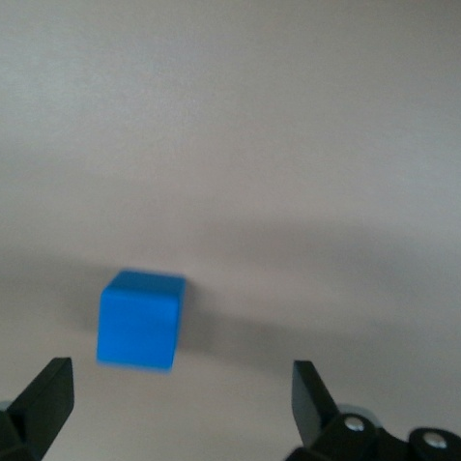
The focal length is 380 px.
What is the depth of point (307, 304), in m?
0.280
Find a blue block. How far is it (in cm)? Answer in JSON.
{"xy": [141, 304], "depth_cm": 23.1}
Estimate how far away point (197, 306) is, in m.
0.282
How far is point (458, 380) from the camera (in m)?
0.291
